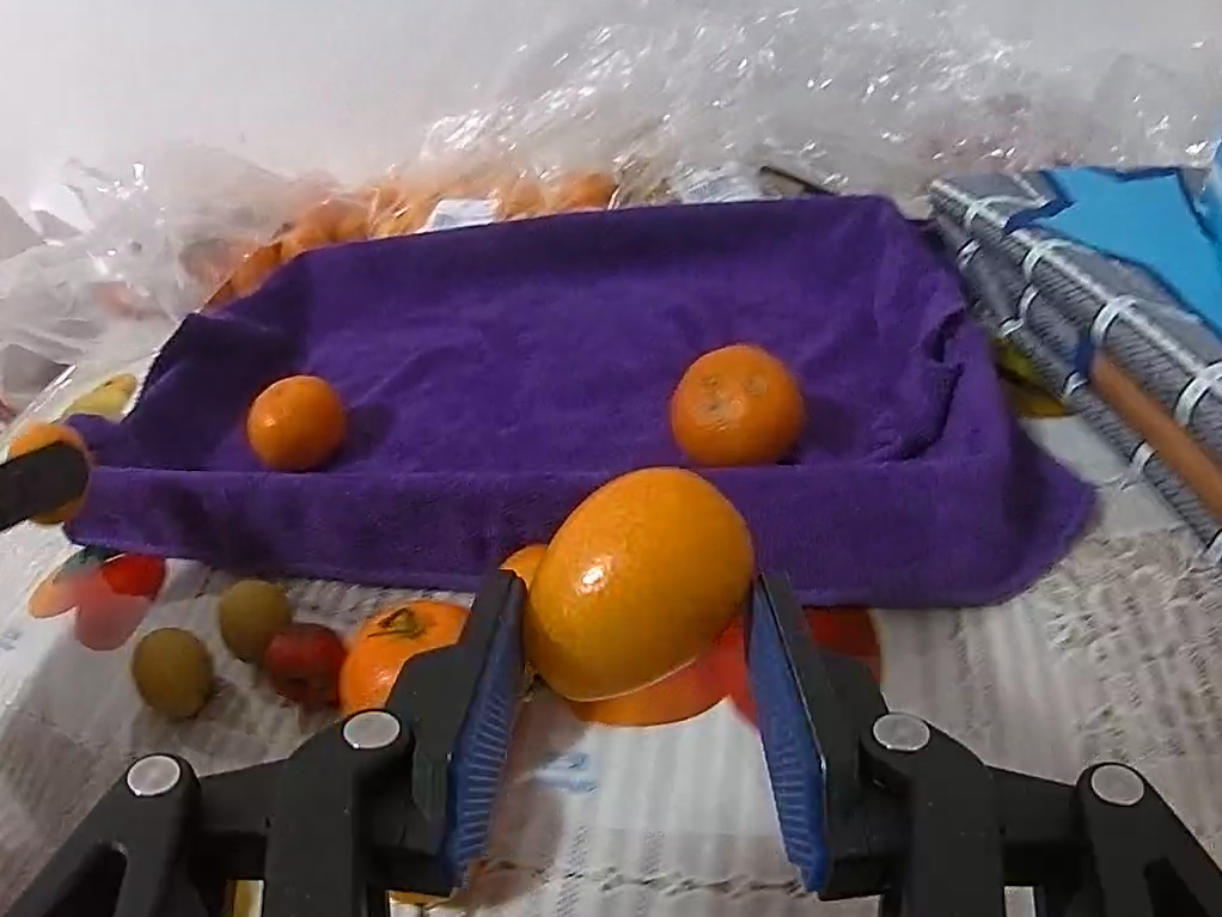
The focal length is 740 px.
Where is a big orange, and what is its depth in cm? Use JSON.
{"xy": [645, 572], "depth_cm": 10.9}
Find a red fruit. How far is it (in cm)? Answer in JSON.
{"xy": [306, 658], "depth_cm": 17.4}
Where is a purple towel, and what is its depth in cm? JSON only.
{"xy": [505, 366], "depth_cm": 31.2}
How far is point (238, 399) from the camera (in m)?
0.32
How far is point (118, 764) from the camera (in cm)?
16.3
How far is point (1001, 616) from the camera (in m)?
0.17
